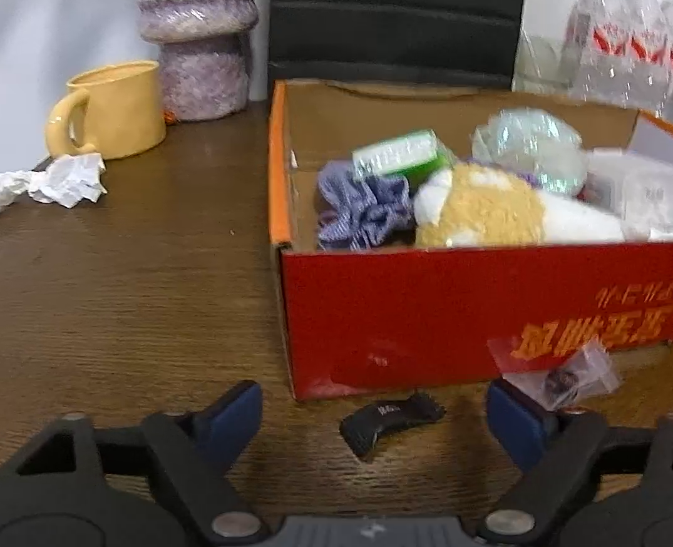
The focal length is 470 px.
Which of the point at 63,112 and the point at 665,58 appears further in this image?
the point at 665,58

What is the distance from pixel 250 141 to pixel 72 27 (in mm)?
368

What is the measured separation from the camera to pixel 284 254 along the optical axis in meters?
0.14

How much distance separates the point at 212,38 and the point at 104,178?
19.0cm

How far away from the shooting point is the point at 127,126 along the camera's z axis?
0.38 meters

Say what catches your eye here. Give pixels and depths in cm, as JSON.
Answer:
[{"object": "plush toy", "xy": [490, 214], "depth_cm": 16.8}, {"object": "blue scrunchie", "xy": [365, 214], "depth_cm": 23.7}, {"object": "yellow mug", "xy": [111, 111], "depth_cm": 36.7}, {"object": "red cardboard box", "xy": [440, 317], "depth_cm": 15.7}, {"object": "purple vase", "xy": [199, 17], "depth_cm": 40.1}]

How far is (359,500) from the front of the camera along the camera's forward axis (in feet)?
0.48

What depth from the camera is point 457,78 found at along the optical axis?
1.445 ft

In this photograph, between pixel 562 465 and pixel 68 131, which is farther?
pixel 68 131

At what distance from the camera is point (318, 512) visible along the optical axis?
0.14 metres

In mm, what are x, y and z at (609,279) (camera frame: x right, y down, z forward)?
(103, 2, 156)

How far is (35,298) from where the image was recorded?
23.1 cm

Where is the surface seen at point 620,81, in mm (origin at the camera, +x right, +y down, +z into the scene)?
(362, -251, 486)

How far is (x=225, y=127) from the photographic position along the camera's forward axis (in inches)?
18.13

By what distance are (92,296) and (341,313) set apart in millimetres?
159

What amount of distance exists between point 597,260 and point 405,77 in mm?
353

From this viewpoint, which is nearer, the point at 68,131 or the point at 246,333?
the point at 246,333

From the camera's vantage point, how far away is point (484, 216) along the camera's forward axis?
0.548 feet
